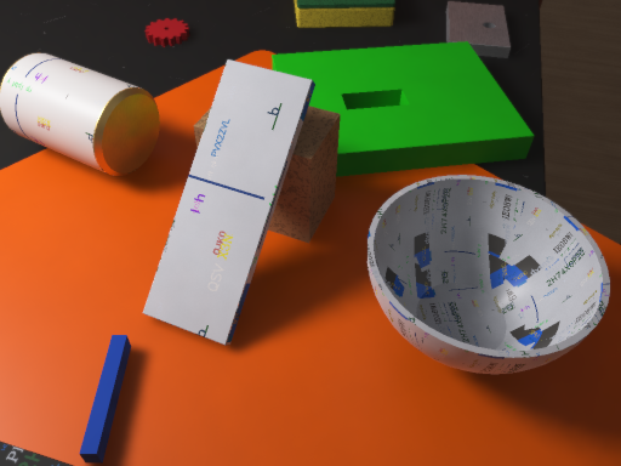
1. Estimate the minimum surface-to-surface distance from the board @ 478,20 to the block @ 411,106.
about 0.9 inches
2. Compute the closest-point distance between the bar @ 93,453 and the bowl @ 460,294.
about 6.2 inches
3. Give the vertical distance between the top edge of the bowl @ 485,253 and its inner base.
about 2.6 inches
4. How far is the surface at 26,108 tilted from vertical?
about 28 deg
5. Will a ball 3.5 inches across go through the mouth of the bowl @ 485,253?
yes
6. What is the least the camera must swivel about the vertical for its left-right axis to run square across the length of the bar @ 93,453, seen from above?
about 1 deg
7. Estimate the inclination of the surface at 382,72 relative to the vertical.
about 90 deg
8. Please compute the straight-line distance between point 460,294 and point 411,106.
about 7.8 inches
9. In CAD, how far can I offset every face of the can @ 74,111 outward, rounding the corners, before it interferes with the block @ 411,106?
about 4.3 inches
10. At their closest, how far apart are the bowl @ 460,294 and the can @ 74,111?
about 8.6 inches
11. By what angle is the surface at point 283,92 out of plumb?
about 51 deg
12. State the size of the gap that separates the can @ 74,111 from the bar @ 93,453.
about 5.9 inches
